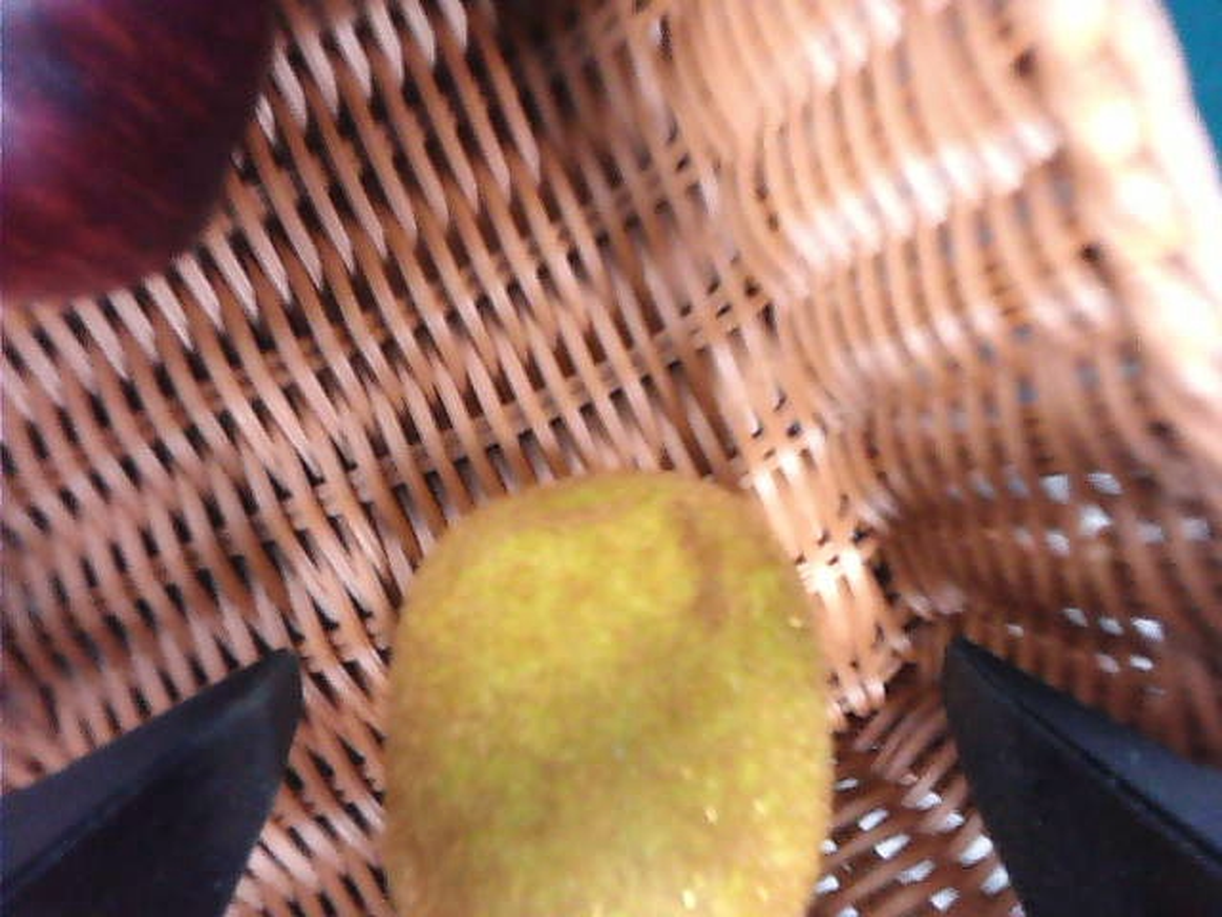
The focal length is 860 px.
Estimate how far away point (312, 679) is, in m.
0.143
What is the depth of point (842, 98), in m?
0.108
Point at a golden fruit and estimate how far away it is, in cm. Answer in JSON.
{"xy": [608, 711], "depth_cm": 9.7}
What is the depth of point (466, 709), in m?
0.095
